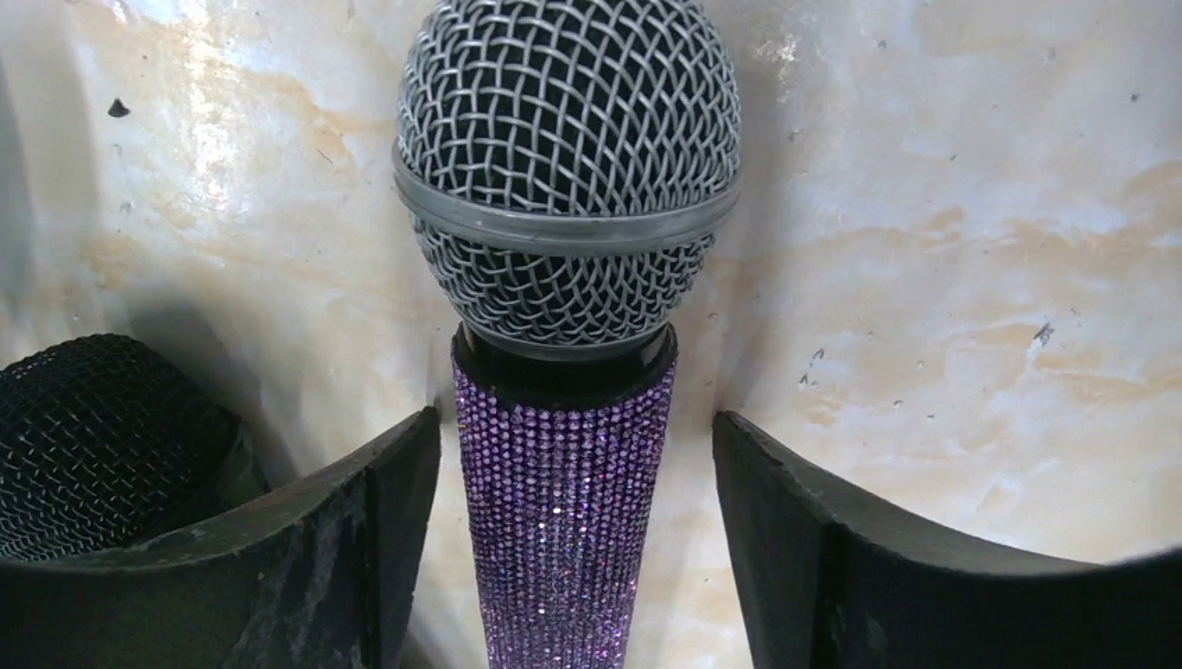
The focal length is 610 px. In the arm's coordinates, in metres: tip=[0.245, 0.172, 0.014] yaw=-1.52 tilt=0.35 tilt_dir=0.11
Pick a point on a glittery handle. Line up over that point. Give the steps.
Glittery handle: pixel (559, 466)
Spot straight below the gripper: (575, 421)
Gap right in the picture ≈ -0.001 m
Gap up in the picture ≈ 0.023 m, ignoring height (the point only appears below the landing spot because of the viewpoint)
Picture right, in the arm's axes = (cos(yaw), sin(yaw)) = (cos(-1.52), sin(-1.52)) = (0.051, -0.999)
Picture up, in the arm's axes = (-sin(yaw), cos(yaw)) = (0.999, 0.051)
Move = gap right × picture right + gap up × picture up = -0.001 × (0.051, -0.999) + 0.023 × (0.999, 0.051) = (0.023, 0.002) m
Target = tip + move = (0.245, 0.172) + (0.023, 0.002) = (0.268, 0.174) m
Distance to move = √(0.023² + 0.002²) = 0.023 m
Lined up already (within 0.02 m)? 0.023 ≥ 0.02, so no
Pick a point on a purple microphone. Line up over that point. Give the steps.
Purple microphone: pixel (568, 152)
Spot straight below the gripper: (575, 421)
Gap right in the picture ≈ 0.001 m
Gap up in the picture ≈ 0.075 m
Picture right, in the arm's axes = (cos(yaw), sin(yaw)) = (cos(-1.52), sin(-1.52)) = (0.051, -0.999)
Picture up, in the arm's axes = (-sin(yaw), cos(yaw)) = (0.999, 0.051)
Move = gap right × picture right + gap up × picture up = 0.001 × (0.051, -0.999) + 0.075 × (0.999, 0.051) = (0.075, 0.003) m
Target = tip + move = (0.245, 0.172) + (0.075, 0.003) = (0.320, 0.175) m
Distance to move = √(0.075² + 0.003²) = 0.075 m
Lined up already (within 0.02 m)? 0.075 ≥ 0.02, so no
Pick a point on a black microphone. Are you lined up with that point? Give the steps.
Black microphone: pixel (128, 463)
Spot straight below the gripper: (575, 421)
Gap right in the picture ≈ -0.085 m
Gap up in the picture ≈ 0.012 m, ignoring height (the point only appears below the landing spot because of the viewpoint)
Picture right, in the arm's axes = (cos(yaw), sin(yaw)) = (cos(-1.52), sin(-1.52)) = (0.051, -0.999)
Picture up, in the arm's axes = (-sin(yaw), cos(yaw)) = (0.999, 0.051)
Move = gap right × picture right + gap up × picture up = -0.085 × (0.051, -0.999) + 0.012 × (0.999, 0.051) = (0.008, 0.086) m
Target = tip + move = (0.245, 0.172) + (0.008, 0.086) = (0.253, 0.258) m
Distance to move = √(0.008² + 0.086²) = 0.086 m
Lined up (within 0.02 m)? 0.086 ≥ 0.02, so no
